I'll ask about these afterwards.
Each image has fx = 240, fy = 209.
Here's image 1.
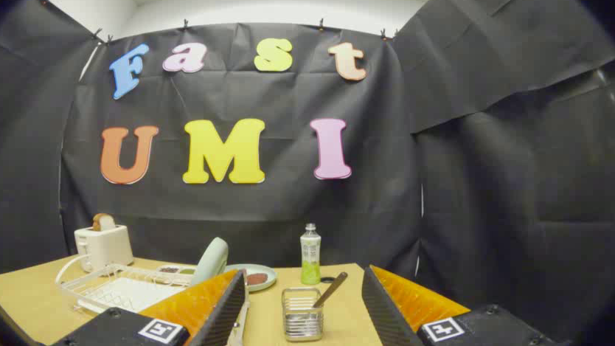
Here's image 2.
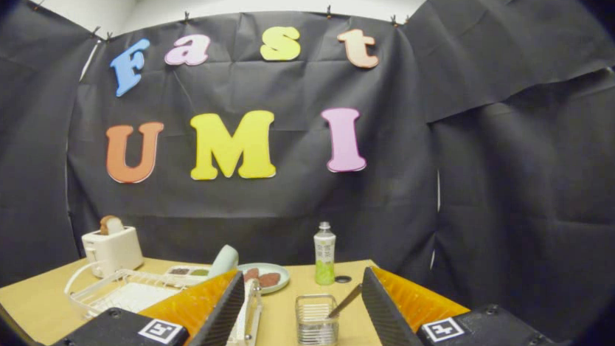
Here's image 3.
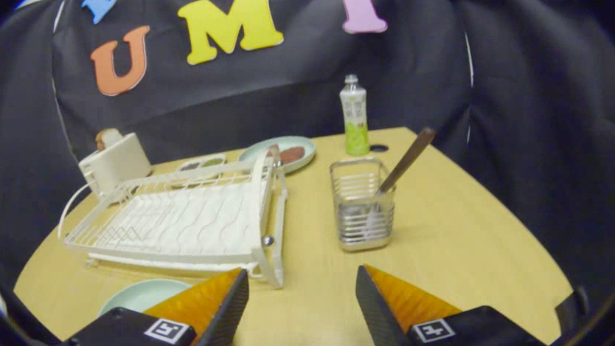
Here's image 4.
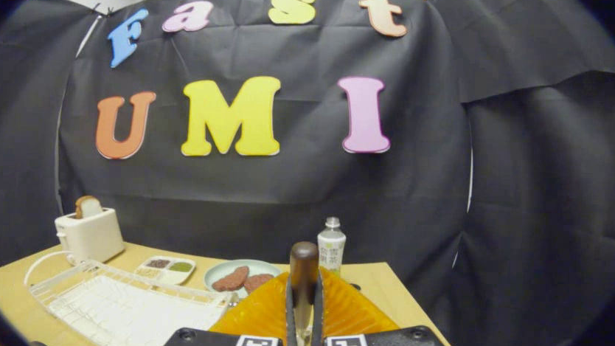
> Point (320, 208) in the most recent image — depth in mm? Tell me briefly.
Around 783 millimetres.
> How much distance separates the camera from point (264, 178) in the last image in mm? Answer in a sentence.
Its depth is about 777 millimetres.
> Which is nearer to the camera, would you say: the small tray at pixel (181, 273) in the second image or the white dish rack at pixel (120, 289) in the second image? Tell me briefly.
Going with the white dish rack.
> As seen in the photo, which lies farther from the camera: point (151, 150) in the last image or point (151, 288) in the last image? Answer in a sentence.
Point (151, 150) in the last image lies farther out.
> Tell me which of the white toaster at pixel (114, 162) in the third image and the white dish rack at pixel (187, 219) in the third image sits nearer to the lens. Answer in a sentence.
The white dish rack is nearer.
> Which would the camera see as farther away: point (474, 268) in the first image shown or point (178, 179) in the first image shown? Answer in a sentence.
The more distant is point (178, 179) in the first image shown.
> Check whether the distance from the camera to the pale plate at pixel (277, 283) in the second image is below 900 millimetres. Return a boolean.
true
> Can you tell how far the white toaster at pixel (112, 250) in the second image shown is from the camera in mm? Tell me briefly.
Somewhere near 496 millimetres.
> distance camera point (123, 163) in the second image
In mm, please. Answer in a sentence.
Its depth is about 842 millimetres.
